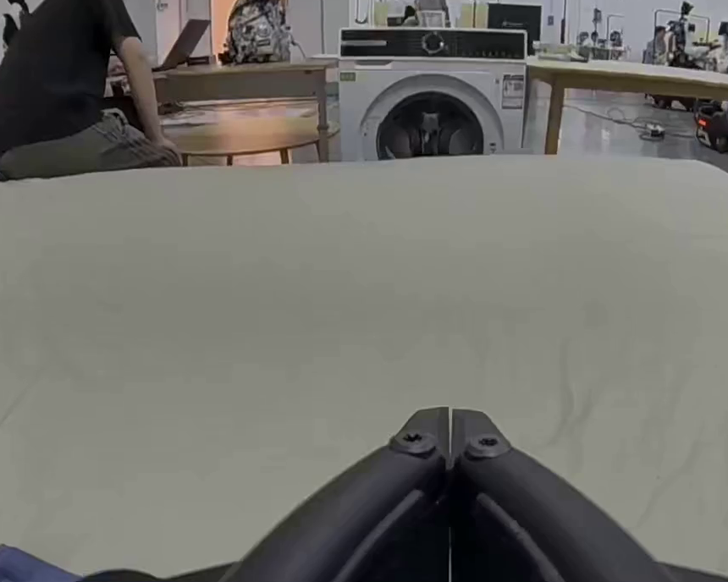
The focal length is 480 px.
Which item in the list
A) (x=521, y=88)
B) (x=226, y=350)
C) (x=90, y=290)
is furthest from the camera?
(x=521, y=88)

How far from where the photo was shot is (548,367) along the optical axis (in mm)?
385

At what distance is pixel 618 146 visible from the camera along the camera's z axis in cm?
357.3

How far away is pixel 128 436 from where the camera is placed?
1.117 feet

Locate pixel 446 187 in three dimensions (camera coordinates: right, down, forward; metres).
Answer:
(0.142, -0.180, 0.814)

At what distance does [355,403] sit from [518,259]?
0.963ft

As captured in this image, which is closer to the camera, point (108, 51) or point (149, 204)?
point (149, 204)

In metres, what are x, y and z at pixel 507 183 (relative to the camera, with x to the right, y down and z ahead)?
(0.256, -0.191, 0.818)

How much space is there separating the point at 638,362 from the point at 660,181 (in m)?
0.60

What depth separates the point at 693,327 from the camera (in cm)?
39.6

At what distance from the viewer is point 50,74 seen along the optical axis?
3.210 feet

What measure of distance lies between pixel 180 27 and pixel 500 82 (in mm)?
6034

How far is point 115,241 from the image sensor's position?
2.155 ft

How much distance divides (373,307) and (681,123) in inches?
213.47

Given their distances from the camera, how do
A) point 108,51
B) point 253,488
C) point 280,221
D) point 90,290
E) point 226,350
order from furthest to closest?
1. point 108,51
2. point 280,221
3. point 90,290
4. point 226,350
5. point 253,488

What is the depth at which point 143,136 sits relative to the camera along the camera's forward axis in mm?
1256

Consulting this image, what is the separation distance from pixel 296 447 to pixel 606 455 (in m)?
0.21

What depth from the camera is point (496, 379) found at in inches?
14.93

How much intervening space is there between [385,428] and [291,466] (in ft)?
0.24

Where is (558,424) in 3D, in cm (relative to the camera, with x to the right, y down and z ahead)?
(13.7, 10.2, 32.7)

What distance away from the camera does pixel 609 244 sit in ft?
1.88

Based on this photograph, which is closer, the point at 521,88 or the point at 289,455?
the point at 289,455

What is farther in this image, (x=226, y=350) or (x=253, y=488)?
(x=226, y=350)
